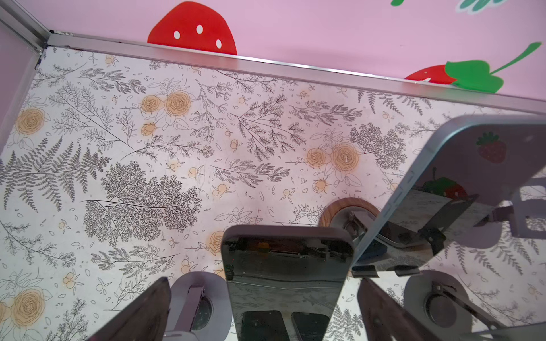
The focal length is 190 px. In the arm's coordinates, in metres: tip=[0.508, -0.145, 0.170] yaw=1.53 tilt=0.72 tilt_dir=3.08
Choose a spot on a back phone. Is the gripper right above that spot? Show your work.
Back phone: at (482, 154)
Spot straight below the gripper: (262, 281)
Offset right in the image: about 0.109 m
Offset up in the image: about 0.059 m
Image right, in the arm's axes = (cos(yaw), sin(yaw)) = (cos(1.53), sin(1.53)) = (0.041, 0.999)
Image up, in the arm's axes = (-sin(yaw), cos(yaw)) = (-0.999, 0.041)
Move = offset right * image right + offset up * image up = 0.109 * (0.041, 0.999) + 0.059 * (-0.999, 0.041) = (-0.054, 0.111) m
Target = tip + move = (0.508, -0.145) + (-0.054, 0.111) = (0.454, -0.034) m
Distance to move = sqrt((-0.054)^2 + 0.111^2) = 0.123 m
Lined up (within 0.02 m)? 0.123 >= 0.02, so no
